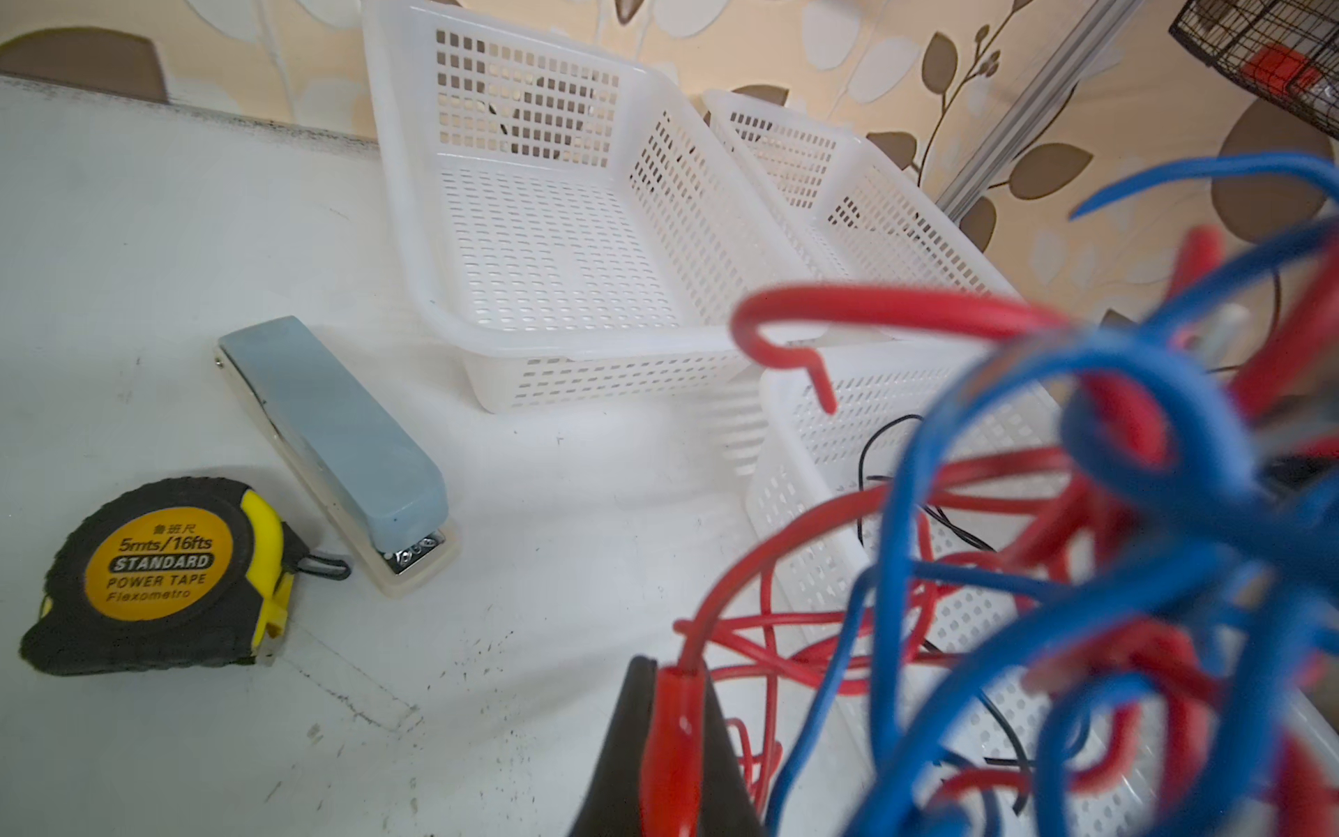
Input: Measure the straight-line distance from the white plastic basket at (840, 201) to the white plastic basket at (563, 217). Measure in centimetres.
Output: 38.4cm
